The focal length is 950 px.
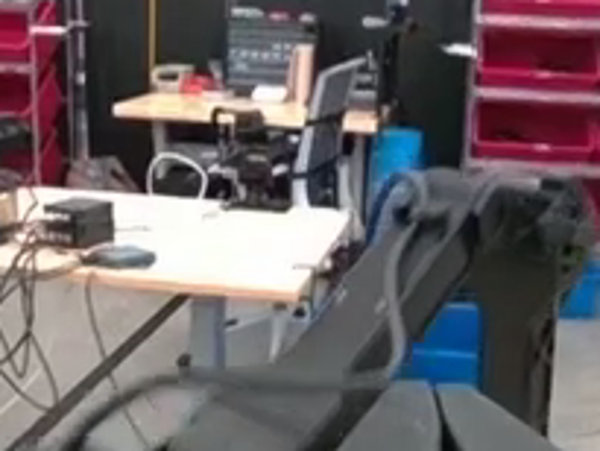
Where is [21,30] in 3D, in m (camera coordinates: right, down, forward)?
(-1.364, -0.955, 4.794)

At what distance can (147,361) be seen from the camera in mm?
3452

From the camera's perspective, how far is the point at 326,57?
4862 millimetres

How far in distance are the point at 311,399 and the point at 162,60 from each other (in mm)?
4758

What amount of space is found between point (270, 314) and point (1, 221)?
5.093 ft

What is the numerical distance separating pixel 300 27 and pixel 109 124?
1.12 meters

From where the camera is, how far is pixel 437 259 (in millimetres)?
478

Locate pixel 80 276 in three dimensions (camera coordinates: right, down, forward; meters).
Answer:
(-0.459, 0.110, 2.019)

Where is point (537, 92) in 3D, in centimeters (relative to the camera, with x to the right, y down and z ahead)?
(109.1, -60.6, 432.0)

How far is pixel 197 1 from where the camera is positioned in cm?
494.8

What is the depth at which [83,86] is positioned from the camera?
4.98 m

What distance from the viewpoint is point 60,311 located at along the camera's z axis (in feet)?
12.67

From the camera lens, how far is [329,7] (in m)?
4.83

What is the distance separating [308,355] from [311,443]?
0.06 meters

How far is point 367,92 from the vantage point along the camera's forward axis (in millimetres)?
3831

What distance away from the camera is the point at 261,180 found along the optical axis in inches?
108.96

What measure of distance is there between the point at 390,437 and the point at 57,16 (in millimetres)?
5098

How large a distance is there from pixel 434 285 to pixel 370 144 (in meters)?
3.62
